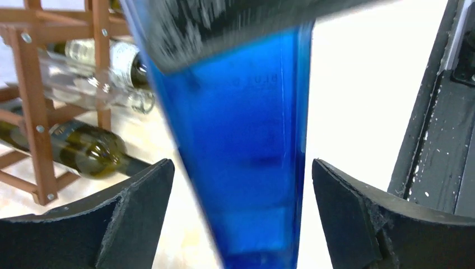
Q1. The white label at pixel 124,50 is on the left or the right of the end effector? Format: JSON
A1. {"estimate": "left"}

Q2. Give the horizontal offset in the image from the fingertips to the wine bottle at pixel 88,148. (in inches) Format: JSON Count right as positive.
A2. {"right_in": -8.3}

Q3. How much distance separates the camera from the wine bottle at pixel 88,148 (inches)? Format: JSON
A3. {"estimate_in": 13.0}

